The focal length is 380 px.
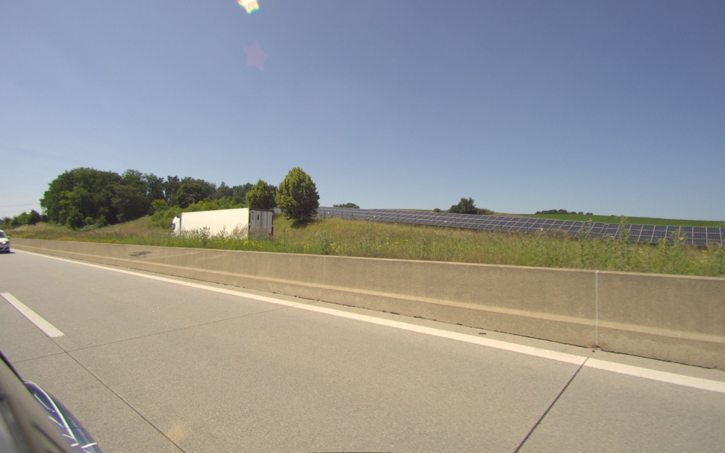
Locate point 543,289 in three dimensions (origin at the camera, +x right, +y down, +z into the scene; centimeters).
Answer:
(253, 85, 513)

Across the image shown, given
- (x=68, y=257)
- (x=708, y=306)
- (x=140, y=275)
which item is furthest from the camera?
(x=68, y=257)

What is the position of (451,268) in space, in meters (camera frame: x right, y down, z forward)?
(1.52, 0.68, 6.05)

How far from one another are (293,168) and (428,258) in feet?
157

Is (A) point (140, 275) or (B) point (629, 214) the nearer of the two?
(B) point (629, 214)

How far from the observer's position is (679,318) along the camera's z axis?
420 centimetres

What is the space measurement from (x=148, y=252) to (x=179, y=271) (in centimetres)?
292

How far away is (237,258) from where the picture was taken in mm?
10168

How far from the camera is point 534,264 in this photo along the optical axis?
17.6ft

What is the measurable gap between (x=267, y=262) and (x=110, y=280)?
18.7 ft

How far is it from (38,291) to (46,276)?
427 centimetres

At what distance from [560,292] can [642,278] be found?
2.94ft

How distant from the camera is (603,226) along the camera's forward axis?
4410 cm

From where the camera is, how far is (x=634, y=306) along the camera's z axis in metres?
4.44

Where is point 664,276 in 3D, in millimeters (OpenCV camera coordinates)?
(3520, 568, 4315)

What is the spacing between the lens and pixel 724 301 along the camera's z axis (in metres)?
3.98

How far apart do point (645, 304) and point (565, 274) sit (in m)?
0.88

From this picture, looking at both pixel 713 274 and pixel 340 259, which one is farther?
pixel 340 259

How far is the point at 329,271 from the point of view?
25.5 ft

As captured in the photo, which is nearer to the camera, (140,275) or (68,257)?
(140,275)

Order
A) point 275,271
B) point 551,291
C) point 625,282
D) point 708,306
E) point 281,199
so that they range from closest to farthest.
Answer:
point 708,306 < point 625,282 < point 551,291 < point 275,271 < point 281,199

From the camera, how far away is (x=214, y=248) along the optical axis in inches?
458

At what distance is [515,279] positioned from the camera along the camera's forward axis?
5375 millimetres
